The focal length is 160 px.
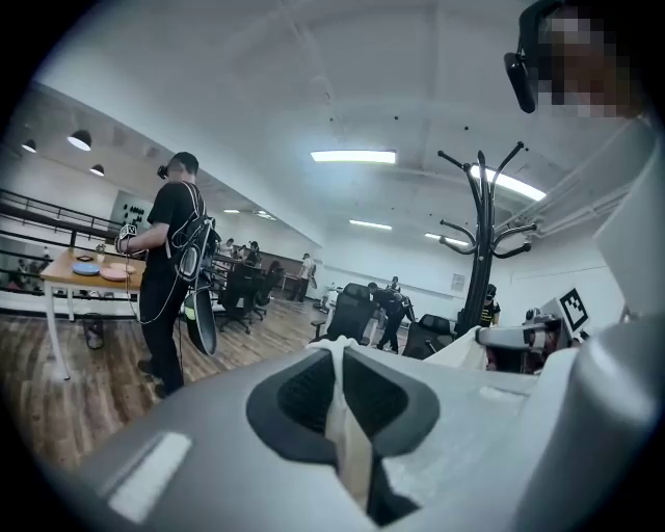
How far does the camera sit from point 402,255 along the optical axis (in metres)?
4.74

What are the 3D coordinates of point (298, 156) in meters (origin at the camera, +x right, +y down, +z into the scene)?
(-0.747, -2.400, 2.896)

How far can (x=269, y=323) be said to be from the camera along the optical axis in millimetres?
2656

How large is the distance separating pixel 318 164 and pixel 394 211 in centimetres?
232.2

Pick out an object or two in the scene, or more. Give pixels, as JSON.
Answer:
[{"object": "black coat stand", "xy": [484, 240]}]

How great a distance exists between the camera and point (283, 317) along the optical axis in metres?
3.19

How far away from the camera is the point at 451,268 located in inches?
168.50

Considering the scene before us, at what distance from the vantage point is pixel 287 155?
2.86m

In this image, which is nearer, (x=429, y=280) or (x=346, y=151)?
(x=346, y=151)

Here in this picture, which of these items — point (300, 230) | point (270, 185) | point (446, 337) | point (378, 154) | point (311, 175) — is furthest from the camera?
point (300, 230)

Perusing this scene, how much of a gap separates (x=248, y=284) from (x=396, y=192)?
346.7 centimetres

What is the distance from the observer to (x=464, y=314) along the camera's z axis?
34.2cm

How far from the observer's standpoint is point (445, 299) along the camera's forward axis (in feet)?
13.97

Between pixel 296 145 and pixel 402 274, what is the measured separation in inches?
175.91

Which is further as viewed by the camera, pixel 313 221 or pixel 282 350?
pixel 313 221

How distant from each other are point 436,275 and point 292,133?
5.29 meters

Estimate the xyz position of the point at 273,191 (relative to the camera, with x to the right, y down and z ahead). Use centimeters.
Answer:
(-124.4, -159.3, 295.1)

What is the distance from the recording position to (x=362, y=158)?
181.1 cm
